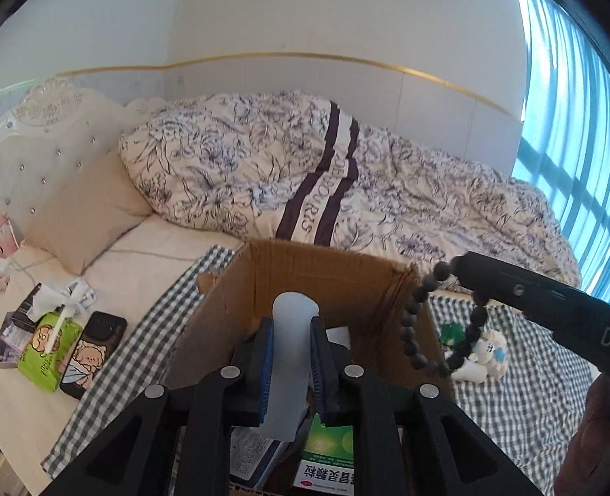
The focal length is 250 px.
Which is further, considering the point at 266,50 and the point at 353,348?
the point at 266,50

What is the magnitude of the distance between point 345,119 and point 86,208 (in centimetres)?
86.0

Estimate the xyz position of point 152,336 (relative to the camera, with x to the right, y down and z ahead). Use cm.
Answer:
(-22.7, 13.0, 30.5)

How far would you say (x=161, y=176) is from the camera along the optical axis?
0.568m

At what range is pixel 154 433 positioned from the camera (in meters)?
0.041

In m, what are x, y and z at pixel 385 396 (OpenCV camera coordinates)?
(0.024, 0.043, 0.061)

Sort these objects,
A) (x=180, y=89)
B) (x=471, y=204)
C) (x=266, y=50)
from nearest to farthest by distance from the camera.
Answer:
(x=471, y=204)
(x=266, y=50)
(x=180, y=89)

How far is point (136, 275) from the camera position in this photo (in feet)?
1.376

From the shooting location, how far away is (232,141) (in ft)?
2.190

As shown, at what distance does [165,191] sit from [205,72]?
3.149 feet

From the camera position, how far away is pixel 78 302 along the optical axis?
0.962 feet

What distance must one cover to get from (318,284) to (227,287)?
0.406 ft

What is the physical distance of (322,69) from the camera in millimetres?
966

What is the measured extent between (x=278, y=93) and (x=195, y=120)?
0.338 meters

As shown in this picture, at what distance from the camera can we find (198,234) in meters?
0.576

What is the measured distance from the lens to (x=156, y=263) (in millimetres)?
461

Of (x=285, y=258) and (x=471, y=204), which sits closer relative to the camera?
(x=285, y=258)
